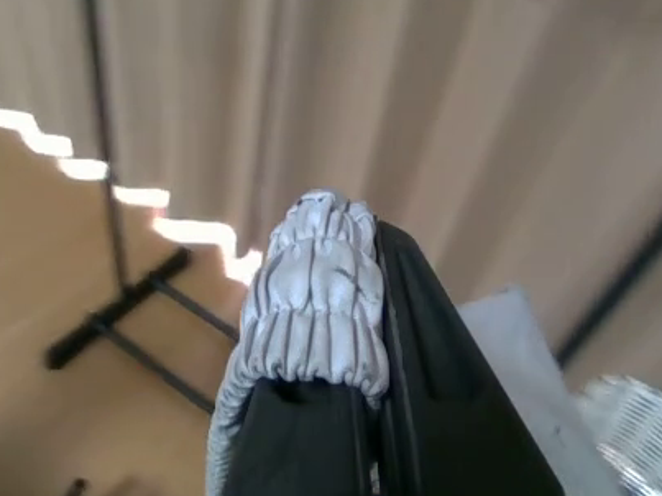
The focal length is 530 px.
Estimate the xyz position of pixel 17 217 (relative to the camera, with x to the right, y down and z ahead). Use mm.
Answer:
(-690, -67, 1153)

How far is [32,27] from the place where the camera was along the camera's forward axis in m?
1.061

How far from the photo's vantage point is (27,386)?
0.925 meters

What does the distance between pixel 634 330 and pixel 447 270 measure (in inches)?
12.52

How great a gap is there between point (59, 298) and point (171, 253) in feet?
0.799

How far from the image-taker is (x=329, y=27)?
2.591ft

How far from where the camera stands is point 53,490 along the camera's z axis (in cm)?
82.8

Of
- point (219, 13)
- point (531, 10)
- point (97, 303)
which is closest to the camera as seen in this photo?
point (531, 10)

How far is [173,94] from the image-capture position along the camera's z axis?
1.011 meters

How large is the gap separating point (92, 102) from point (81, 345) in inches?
20.32

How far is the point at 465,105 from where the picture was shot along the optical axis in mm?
781

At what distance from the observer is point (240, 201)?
1.106m

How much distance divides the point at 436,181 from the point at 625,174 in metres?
0.271

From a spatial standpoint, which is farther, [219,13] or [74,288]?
[74,288]

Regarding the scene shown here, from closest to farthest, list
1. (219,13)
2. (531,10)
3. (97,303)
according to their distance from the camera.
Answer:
(531,10) < (219,13) < (97,303)

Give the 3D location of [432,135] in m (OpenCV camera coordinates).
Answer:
(0.158, -0.174, 0.831)

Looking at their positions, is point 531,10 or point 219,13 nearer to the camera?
point 531,10

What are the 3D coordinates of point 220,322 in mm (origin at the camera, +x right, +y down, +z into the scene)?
(-221, 151, 1069)

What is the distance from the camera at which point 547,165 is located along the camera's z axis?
0.777 m

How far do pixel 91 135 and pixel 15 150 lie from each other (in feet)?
0.786

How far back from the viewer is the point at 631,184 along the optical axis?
2.433 feet

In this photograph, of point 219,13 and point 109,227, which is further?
point 109,227

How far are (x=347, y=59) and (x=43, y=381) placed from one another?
2.512 ft
